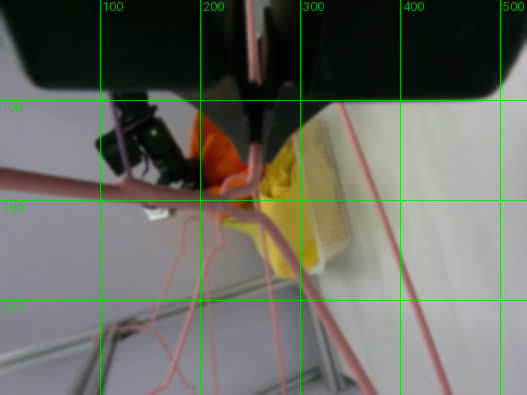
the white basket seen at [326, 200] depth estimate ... 635 mm
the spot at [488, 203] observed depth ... 394 mm
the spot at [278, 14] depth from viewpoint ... 68 mm
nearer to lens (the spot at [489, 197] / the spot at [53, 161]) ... the spot at [489, 197]
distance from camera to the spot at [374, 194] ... 573 mm
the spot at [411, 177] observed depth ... 496 mm
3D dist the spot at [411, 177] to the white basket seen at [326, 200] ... 178 mm
